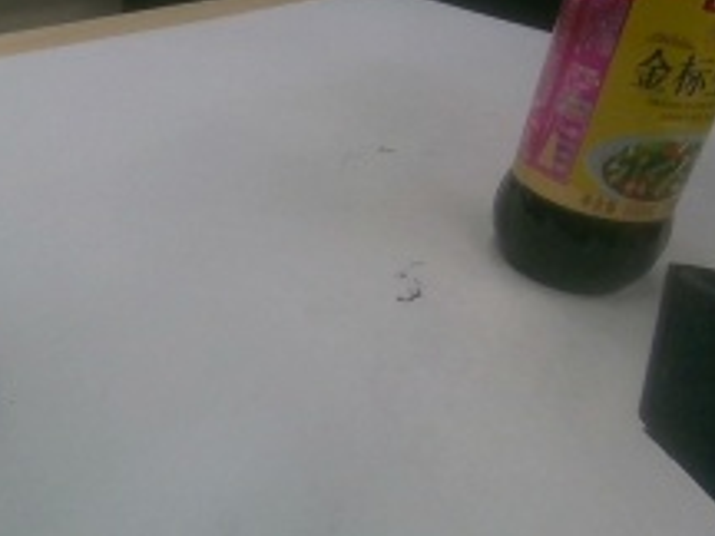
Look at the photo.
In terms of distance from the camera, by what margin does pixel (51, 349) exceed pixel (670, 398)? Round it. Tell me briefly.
Around 12 cm deeper.
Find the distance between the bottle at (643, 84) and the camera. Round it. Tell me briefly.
25 cm from the camera.
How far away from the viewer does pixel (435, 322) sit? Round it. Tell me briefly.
It's 27 cm away.
